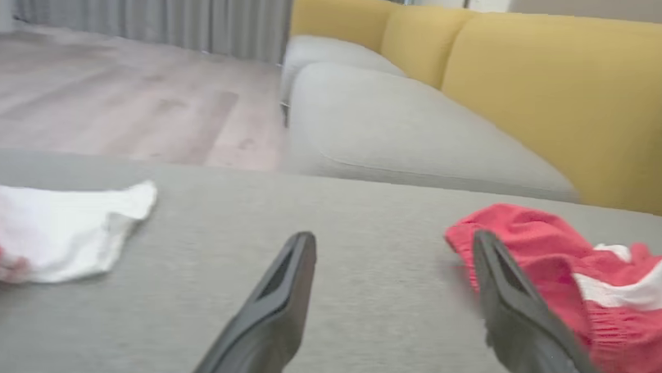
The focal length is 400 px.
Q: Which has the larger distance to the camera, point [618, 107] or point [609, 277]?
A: point [618, 107]
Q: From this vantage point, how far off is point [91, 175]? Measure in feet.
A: 1.3 ft
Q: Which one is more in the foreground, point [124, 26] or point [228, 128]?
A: point [228, 128]
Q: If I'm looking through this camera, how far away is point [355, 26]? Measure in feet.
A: 9.2 ft
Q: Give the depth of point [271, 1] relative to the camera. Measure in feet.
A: 11.4 ft
